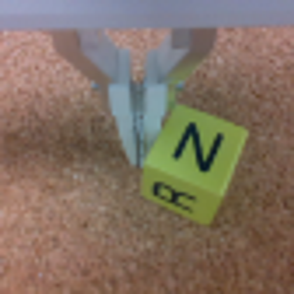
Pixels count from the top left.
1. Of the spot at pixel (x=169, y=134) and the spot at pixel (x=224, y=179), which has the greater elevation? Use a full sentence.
The one that's higher is the spot at pixel (x=224, y=179).
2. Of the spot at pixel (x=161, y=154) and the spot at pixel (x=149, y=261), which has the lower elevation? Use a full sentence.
Of the spot at pixel (x=161, y=154) and the spot at pixel (x=149, y=261), the spot at pixel (x=149, y=261) is lower.
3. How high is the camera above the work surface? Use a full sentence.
The lens's height over the work surface is 16.3 centimeters.
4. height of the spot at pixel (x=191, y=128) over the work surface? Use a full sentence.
Measured up from the work surface, the spot at pixel (x=191, y=128) is at 1.6 centimeters.
